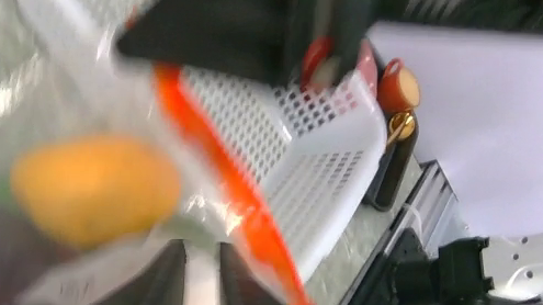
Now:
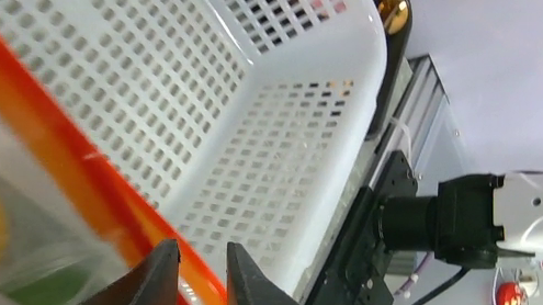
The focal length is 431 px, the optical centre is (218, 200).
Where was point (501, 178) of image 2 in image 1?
[487, 239]
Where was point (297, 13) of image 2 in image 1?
[325, 108]
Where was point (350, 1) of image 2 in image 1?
[359, 100]
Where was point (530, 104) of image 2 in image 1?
[526, 203]
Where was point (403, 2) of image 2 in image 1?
[410, 116]
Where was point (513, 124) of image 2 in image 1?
[516, 221]
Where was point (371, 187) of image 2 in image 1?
[386, 252]
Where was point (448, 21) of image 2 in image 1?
[448, 134]
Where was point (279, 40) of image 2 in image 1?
[312, 126]
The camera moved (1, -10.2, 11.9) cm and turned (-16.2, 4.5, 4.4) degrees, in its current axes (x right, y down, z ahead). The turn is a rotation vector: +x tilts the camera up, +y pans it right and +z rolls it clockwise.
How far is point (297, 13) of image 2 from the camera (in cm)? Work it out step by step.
In image 1: (325, 108)
Lens distortion: small
With the camera's turn undone = (325, 108) rotated by (16.2, -4.5, -4.4) degrees = (286, -36)
Shift in y = -36 - 13 = -49 px
Pixels from centre = -36 - 200 = -236 px
Depth = (focal length · move down - pixels from centre · move ahead) / shift = (431 · (-10.2) - (-236) · 11.9) / (-49) = (-4396.2 - (-2808.4)) / (-49) = -1587.8 / (-49) = 32.4 cm
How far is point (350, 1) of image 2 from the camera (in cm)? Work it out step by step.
In image 1: (359, 100)
Lens distortion: small
With the camera's turn undone = (359, 100) rotated by (16.2, -4.5, -4.4) degrees = (323, -48)
Shift in y = -48 - 1 = -49 px
Pixels from centre = -48 - 200 = -248 px
Depth = (focal length · move down - pixels from centre · move ahead) / shift = (431 · (-10.2) - (-248) · 11.9) / (-49) = (-4396.2 - (-2951.2)) / (-49) = -1445 / (-49) = 29.5 cm
